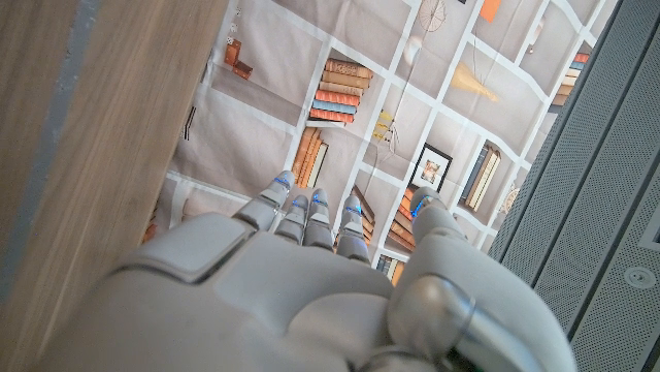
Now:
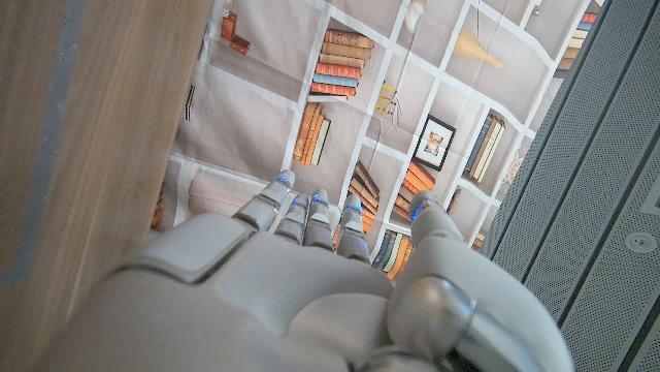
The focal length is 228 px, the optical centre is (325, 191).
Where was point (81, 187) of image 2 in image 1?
[71, 209]
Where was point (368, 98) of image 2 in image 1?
[366, 125]
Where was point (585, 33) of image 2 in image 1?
[577, 72]
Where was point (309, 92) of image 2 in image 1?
[308, 117]
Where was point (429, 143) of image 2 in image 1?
[425, 170]
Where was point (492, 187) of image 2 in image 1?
[488, 217]
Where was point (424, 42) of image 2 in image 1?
[422, 75]
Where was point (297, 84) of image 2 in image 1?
[296, 109]
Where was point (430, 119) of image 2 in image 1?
[427, 147]
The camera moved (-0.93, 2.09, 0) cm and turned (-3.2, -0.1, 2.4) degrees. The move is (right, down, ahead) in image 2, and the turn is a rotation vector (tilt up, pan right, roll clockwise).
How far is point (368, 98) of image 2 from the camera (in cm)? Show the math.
Match in image 1: (366, 125)
Lens distortion: small, but non-square pixels can throw off triangulation
Depth ≈ 51.6 cm
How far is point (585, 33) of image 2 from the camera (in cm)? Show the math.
Match in image 1: (577, 72)
Lens distortion: small, but non-square pixels can throw off triangulation
Depth ≈ 59.3 cm
